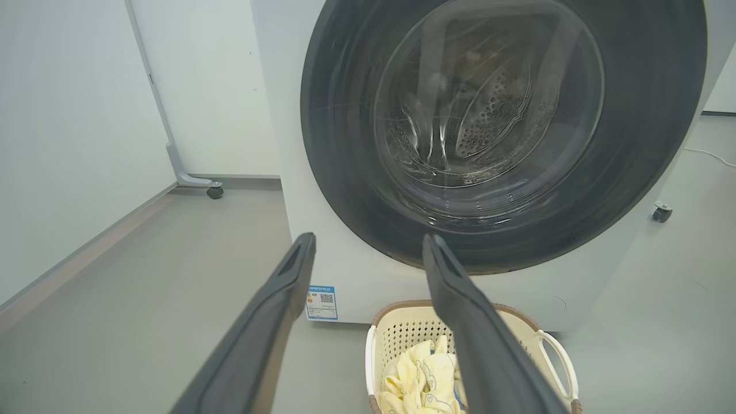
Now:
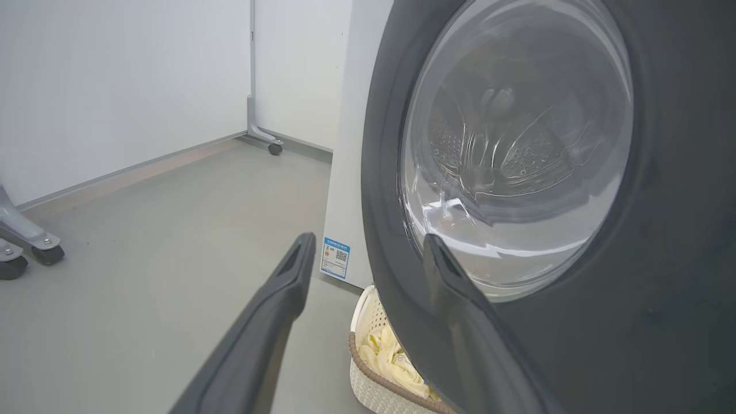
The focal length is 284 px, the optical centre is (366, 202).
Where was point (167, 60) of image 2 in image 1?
[52, 132]
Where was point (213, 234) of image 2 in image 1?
[171, 318]
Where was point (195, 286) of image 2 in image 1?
[167, 391]
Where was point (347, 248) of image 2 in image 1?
[331, 289]
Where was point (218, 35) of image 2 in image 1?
[109, 87]
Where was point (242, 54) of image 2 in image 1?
[145, 100]
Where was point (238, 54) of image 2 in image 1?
[140, 101]
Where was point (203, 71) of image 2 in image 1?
[102, 132]
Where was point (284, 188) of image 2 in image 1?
[239, 234]
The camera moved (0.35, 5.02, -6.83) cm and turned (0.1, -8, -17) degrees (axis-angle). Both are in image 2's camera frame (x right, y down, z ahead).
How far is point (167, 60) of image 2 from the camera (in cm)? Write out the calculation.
In image 1: (52, 132)
Lens distortion: too large to triangulate
Estimated depth ≈ 84.8 cm
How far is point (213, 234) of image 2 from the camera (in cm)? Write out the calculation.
In image 1: (171, 318)
Lens distortion: small
Corrected for the turn = (171, 318) rotated by (-0.1, 8, 17) degrees = (202, 257)
Parallax in y = 257 − 234 = 23 px
Pixels from centre = 257 − 202 = 55 px
Depth = (focal length × move down − pixels from centre × move ahead) ÷ parallax = (284 × 5.02 − 55 × (-6.83)) ÷ 23 = (1425.68 − (-375.65)) ÷ 23 = 1801.33 ÷ 23 = 78.3 cm
